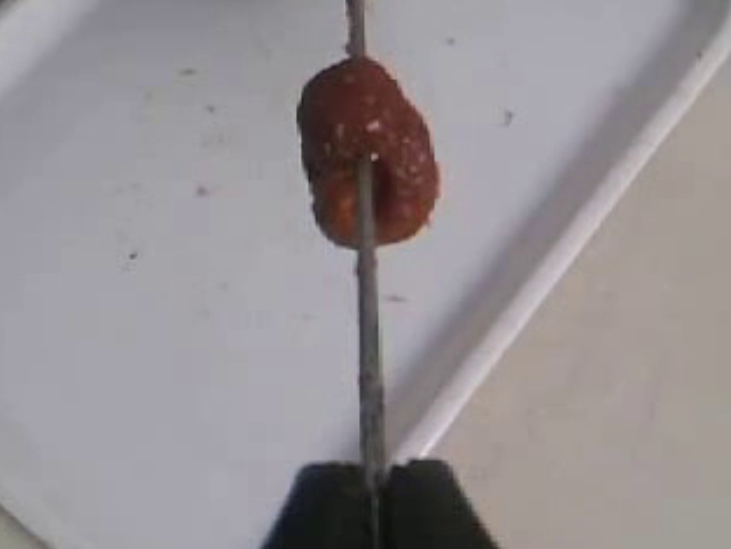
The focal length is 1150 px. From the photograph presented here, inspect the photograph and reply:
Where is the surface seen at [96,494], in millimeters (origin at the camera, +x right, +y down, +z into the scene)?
(-70, 57, 302)

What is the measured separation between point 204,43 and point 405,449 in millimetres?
146

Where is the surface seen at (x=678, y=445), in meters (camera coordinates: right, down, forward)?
(0.080, 0.043, 0.297)

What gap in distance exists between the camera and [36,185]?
0.342 metres

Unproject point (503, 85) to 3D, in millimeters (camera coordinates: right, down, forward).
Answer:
(41, -57, 343)

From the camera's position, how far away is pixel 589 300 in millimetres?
315

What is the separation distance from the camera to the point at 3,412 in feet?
1.027

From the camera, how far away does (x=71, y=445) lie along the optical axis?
308mm

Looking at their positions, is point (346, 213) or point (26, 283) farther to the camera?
point (26, 283)

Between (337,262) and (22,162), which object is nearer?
(337,262)

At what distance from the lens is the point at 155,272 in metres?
0.327

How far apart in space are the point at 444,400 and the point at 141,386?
0.083m

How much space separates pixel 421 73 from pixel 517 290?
78 millimetres

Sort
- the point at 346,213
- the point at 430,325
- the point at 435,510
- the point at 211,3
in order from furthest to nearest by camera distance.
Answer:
the point at 211,3, the point at 430,325, the point at 346,213, the point at 435,510

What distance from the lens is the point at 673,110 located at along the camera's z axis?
1.091 feet

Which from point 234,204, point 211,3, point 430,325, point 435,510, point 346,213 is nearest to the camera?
point 435,510

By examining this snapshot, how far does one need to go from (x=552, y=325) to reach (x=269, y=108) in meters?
0.108

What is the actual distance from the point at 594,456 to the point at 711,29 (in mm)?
135

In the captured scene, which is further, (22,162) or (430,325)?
(22,162)

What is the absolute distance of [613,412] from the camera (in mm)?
302

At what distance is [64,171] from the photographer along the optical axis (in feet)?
1.126

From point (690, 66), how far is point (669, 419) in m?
0.107

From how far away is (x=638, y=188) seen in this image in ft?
1.076
